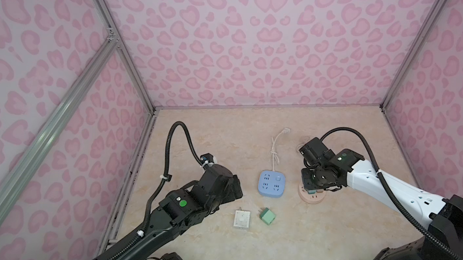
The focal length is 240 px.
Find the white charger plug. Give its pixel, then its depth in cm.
(241, 217), 85.3 cm
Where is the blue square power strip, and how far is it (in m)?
(272, 183), 0.935 m
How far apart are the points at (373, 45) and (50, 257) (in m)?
1.32
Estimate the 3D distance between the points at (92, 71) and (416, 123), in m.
1.25
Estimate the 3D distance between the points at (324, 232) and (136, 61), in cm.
101.7
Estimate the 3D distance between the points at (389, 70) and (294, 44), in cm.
46.0
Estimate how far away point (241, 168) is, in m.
1.01
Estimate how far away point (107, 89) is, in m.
0.94
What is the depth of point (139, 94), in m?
1.17
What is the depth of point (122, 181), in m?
1.03
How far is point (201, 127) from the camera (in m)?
1.16
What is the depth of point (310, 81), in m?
1.16
